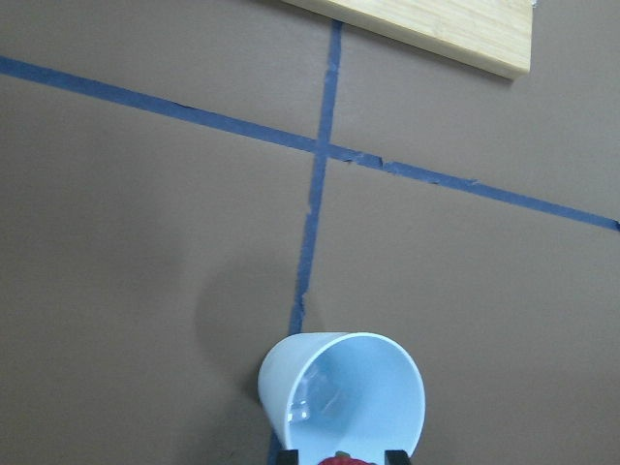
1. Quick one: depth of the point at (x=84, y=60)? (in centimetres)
26.2 centimetres
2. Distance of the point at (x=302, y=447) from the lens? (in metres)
0.261 metres
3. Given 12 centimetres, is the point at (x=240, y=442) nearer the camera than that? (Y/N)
N
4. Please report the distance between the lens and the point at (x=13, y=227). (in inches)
9.6 inches
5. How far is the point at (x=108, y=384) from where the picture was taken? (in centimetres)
25.4 centimetres
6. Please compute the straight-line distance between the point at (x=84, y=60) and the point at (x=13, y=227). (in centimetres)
10.4 centimetres
